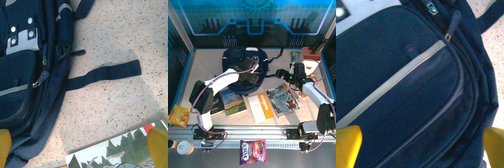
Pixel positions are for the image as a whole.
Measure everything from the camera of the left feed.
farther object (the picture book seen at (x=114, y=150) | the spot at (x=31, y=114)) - the spot at (x=31, y=114)
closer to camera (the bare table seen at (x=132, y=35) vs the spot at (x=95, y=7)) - the bare table seen at (x=132, y=35)
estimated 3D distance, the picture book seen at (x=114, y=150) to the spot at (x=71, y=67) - 6.6 inches
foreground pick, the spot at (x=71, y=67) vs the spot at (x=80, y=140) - the spot at (x=80, y=140)
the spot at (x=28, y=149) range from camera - 10.0 inches
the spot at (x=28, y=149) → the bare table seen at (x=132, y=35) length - 10.9 inches
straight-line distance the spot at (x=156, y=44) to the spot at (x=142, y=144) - 5.7 inches
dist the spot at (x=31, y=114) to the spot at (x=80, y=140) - 3.9 inches
